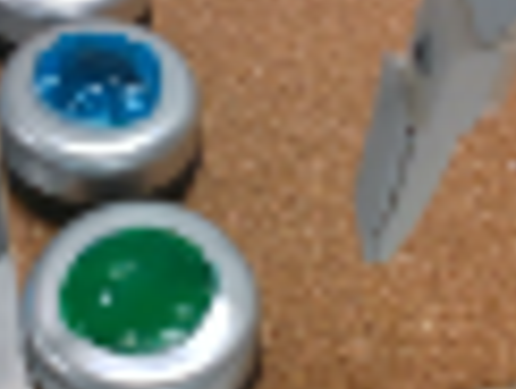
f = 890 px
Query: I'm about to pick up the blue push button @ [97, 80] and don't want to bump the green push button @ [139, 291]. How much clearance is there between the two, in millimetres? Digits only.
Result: 41
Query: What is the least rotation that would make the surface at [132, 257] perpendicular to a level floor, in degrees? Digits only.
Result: 86
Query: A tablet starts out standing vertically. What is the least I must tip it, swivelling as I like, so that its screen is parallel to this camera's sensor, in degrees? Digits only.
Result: 52
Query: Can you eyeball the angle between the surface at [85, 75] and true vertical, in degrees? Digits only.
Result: 79
